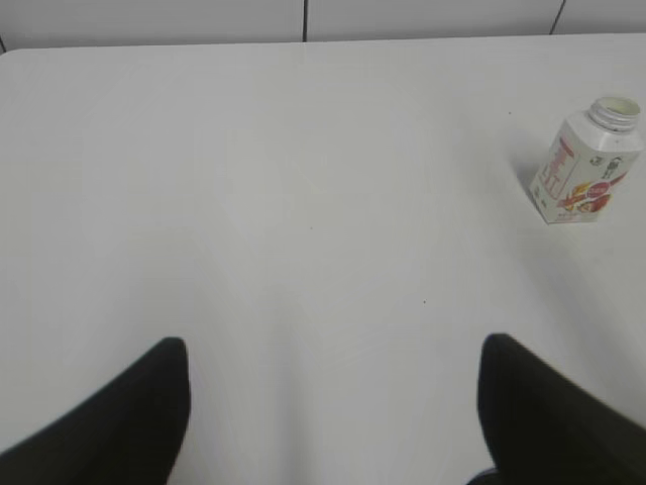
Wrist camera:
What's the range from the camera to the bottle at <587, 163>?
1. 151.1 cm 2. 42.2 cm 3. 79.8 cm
2.
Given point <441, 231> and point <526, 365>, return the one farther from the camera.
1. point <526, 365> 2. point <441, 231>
2.
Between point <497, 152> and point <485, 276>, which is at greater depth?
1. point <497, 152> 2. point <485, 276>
1.
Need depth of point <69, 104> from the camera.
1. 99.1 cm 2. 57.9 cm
2.
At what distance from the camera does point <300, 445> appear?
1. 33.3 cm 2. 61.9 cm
1.
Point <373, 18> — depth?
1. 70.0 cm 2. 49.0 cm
1.
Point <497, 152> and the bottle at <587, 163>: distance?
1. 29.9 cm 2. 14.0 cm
2.
